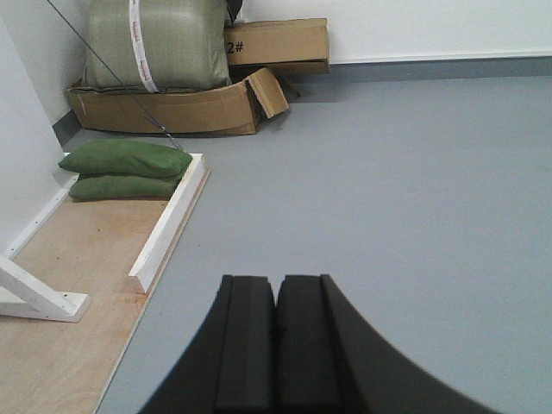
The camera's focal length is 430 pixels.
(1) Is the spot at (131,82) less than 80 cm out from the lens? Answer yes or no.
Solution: no
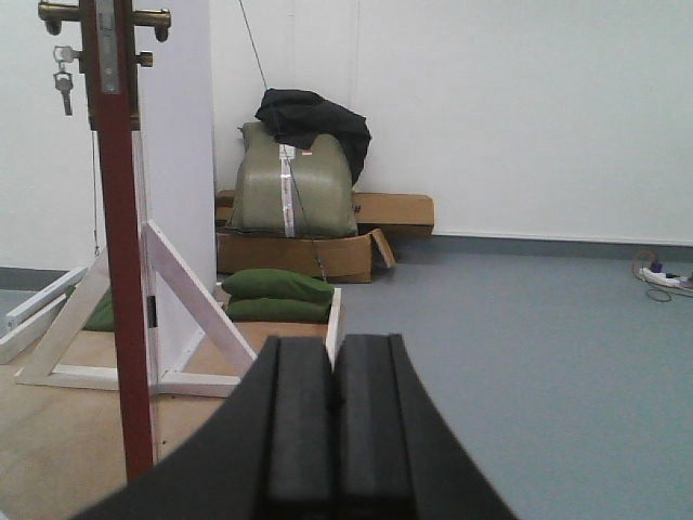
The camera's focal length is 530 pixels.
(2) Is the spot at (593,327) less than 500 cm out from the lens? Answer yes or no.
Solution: yes
